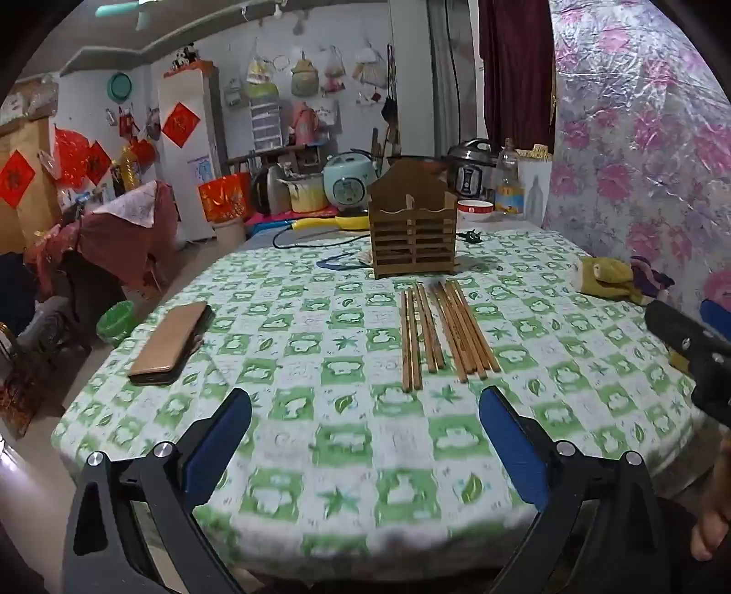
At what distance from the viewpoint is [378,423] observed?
21.9 centimetres

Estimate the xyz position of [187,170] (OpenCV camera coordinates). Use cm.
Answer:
(-161.9, -127.4, 191.8)

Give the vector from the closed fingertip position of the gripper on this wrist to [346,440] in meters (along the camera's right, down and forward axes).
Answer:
(-0.015, 0.066, 0.074)

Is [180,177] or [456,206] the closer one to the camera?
[456,206]

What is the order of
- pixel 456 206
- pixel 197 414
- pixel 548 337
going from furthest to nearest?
pixel 456 206
pixel 548 337
pixel 197 414

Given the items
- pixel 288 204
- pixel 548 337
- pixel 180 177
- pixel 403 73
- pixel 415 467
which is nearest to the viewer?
pixel 415 467

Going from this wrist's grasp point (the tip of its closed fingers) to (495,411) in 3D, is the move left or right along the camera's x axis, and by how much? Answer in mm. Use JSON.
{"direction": "right", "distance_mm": 50}

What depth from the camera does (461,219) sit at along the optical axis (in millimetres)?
865

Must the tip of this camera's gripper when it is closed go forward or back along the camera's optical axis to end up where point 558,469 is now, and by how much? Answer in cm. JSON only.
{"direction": "back", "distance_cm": 7.4}

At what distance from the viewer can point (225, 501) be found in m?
0.151

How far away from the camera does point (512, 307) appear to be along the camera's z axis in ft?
1.182

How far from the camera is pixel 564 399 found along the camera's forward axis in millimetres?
212

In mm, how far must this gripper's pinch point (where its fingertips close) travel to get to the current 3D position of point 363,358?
168

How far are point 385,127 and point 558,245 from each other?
84.57 inches

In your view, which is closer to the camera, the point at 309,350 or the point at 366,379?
the point at 366,379

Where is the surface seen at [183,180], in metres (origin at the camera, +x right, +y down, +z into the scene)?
(-1.680, -1.207, 1.976)

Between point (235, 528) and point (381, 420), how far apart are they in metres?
0.147

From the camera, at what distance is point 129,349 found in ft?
1.041

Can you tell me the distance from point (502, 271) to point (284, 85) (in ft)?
8.315

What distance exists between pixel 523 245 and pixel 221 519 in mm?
731

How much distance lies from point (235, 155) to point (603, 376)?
9.543 ft

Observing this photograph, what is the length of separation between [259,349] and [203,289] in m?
0.290

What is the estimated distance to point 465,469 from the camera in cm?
17.1

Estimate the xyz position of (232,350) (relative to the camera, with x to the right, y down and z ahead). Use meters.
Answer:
(-0.166, 0.048, 0.319)

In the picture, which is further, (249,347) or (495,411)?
(249,347)

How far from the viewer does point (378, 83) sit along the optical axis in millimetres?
1856

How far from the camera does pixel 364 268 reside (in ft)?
1.689
